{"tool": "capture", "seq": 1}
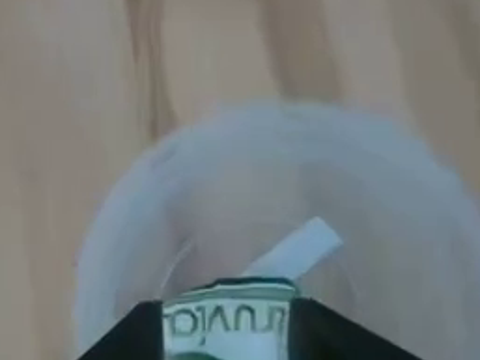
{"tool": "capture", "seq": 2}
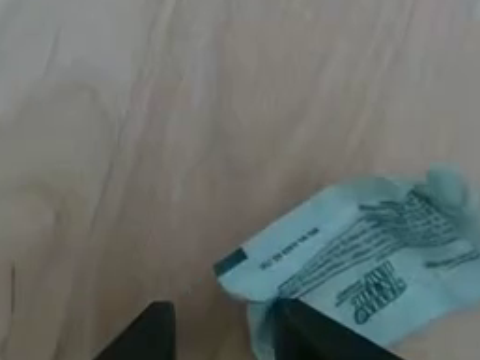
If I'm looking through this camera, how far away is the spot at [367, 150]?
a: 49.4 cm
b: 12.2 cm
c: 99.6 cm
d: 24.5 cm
b
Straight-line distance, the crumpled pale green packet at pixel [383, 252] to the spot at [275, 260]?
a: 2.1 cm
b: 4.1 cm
a
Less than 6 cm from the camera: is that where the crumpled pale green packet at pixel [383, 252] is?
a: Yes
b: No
b
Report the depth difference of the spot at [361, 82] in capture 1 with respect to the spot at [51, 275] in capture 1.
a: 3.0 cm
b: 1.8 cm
a
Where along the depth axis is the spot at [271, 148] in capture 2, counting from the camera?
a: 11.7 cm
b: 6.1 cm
a
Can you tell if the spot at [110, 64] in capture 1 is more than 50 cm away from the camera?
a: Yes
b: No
b
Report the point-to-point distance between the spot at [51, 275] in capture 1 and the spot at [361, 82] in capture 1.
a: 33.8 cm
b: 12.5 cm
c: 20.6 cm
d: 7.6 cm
b
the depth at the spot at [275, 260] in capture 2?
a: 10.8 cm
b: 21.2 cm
a
